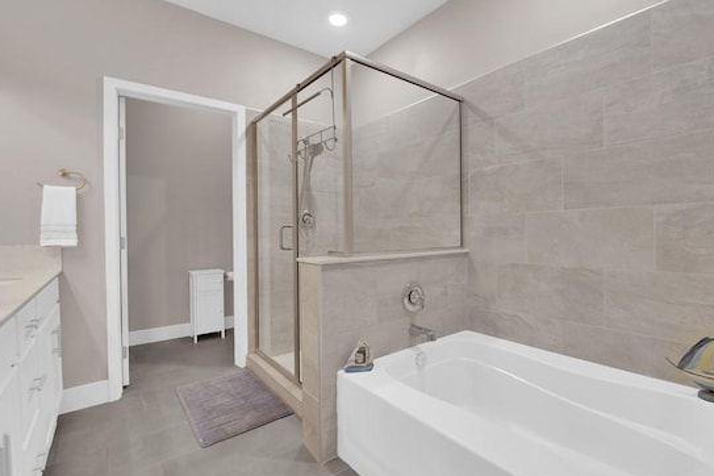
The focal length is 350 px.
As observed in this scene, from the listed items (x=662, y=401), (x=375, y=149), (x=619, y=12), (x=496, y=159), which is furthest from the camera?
(x=375, y=149)

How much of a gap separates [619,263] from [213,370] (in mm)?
3026

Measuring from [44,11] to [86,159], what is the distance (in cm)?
93

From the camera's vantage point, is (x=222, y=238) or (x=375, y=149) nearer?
(x=375, y=149)

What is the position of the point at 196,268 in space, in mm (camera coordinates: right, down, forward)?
(-1783, 348, 4064)

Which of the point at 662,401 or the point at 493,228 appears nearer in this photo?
the point at 662,401

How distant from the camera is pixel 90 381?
8.21ft

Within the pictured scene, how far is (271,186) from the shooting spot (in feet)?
9.75

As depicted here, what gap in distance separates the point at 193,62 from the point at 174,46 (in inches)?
6.1

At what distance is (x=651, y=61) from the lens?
1.54 meters

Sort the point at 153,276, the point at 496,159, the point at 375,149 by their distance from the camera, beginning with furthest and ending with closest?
the point at 153,276, the point at 375,149, the point at 496,159

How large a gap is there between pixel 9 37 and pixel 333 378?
2791mm

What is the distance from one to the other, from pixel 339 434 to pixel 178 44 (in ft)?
9.75

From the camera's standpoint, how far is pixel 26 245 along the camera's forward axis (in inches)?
90.3

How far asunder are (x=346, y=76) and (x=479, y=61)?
106 centimetres

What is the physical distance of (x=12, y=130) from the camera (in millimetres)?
2260

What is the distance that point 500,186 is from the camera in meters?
2.19

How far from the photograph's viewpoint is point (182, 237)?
398 cm

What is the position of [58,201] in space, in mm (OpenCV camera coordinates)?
(-1839, -224, 2303)

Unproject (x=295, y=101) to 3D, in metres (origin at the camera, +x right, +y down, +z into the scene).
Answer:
(-0.44, -0.98, 2.56)

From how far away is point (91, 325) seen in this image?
251 cm

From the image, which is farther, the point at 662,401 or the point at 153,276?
the point at 153,276

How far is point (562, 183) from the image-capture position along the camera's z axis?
73.4 inches
